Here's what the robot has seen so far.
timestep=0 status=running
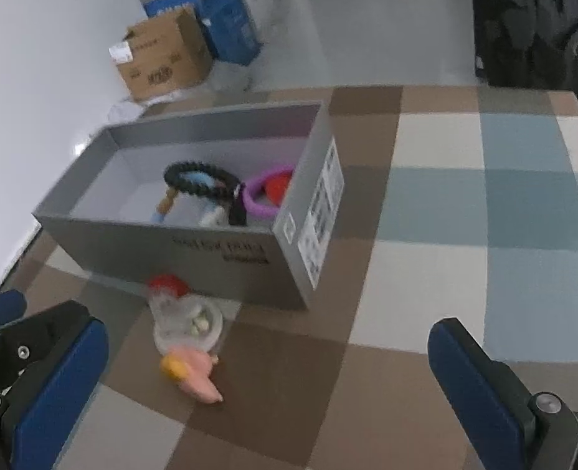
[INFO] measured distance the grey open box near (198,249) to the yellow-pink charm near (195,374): 5.9 centimetres
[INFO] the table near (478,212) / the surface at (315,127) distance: 10.5 centimetres
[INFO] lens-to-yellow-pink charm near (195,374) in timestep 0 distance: 16.6 centimetres
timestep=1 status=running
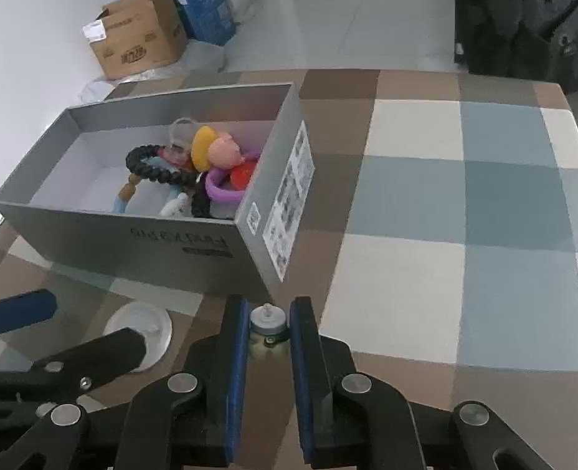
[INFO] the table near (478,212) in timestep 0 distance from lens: 20.1 centimetres
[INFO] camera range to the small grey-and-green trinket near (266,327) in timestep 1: 11.5 centimetres
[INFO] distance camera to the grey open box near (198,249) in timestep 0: 17.5 centimetres
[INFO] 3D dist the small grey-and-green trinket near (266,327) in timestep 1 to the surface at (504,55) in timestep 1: 43.5 centimetres
